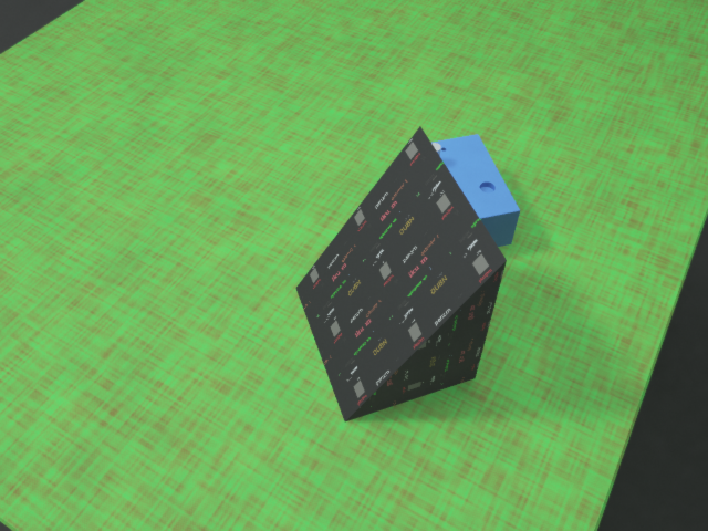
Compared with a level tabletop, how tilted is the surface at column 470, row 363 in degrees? 90
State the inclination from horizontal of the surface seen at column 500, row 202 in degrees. 0
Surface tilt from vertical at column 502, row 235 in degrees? 0
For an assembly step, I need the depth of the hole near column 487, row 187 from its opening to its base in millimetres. 6
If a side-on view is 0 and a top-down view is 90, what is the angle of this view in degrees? 52
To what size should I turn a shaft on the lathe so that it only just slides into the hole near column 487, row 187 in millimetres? 14
